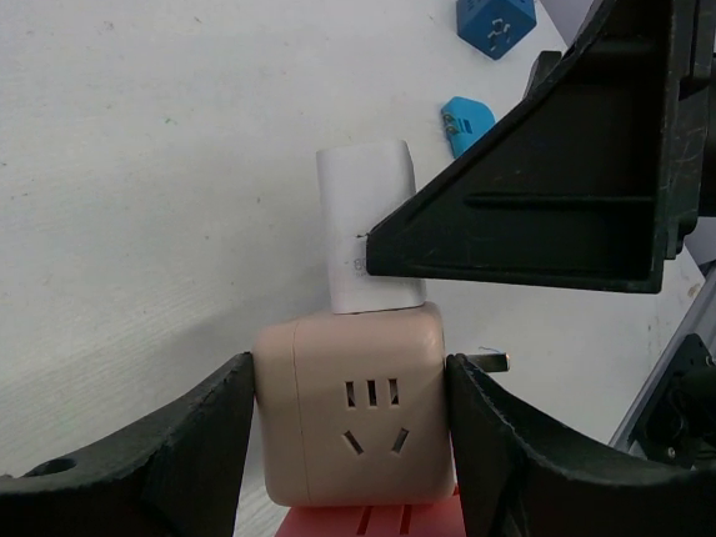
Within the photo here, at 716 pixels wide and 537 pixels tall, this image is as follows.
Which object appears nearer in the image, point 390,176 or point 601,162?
point 601,162

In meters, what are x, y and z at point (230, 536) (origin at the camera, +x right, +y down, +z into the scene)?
(-0.031, 0.065, 0.118)

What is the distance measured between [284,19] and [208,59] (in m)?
0.086

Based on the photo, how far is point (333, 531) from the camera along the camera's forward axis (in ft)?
0.449

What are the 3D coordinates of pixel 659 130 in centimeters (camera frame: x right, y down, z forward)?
(7.4, -3.4, 11.6)

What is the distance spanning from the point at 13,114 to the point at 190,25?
0.131 metres

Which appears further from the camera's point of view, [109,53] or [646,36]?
[109,53]

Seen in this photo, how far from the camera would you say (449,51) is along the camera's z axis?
1.618 feet

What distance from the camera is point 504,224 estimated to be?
0.447ft

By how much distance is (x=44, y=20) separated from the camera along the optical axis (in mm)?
281

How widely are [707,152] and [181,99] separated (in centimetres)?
28.1

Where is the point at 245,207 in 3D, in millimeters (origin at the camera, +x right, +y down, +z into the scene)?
(-69, -37, 305)

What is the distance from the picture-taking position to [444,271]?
14.1 centimetres

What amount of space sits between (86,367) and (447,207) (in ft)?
0.616

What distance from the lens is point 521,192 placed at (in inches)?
5.31

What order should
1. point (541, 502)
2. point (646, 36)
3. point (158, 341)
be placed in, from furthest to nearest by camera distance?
point (158, 341)
point (646, 36)
point (541, 502)

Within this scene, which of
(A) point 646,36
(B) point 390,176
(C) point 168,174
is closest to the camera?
(A) point 646,36

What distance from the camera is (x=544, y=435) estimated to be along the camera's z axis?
0.274 feet

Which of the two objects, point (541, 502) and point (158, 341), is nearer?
point (541, 502)

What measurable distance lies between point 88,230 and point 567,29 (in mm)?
709

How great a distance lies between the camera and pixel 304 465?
0.452 feet

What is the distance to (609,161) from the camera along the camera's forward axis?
0.128 meters

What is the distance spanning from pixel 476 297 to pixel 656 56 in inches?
10.99
